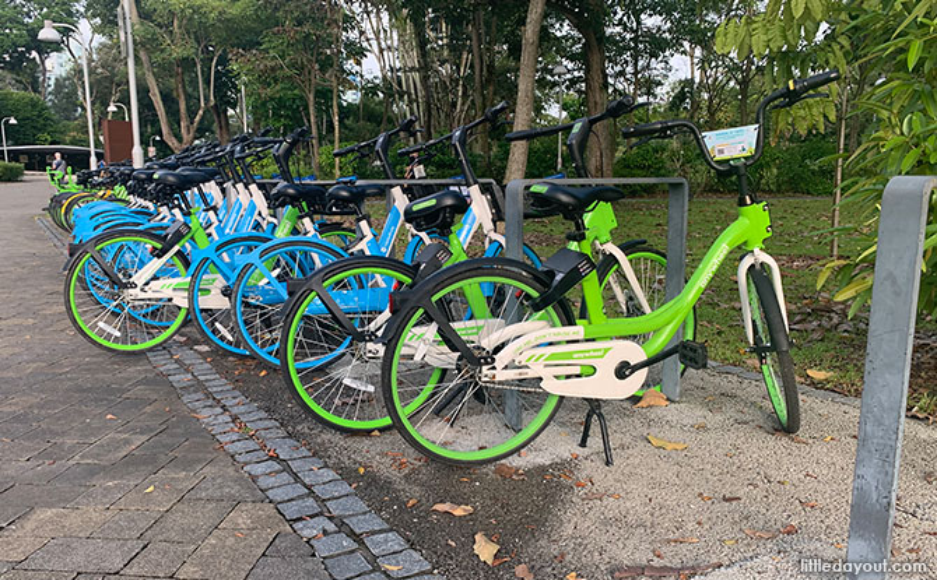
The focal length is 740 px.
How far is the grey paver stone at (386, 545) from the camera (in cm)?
248.8
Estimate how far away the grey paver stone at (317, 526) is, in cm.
259.6
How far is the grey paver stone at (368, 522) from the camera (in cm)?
263.7
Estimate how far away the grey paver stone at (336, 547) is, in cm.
247.5
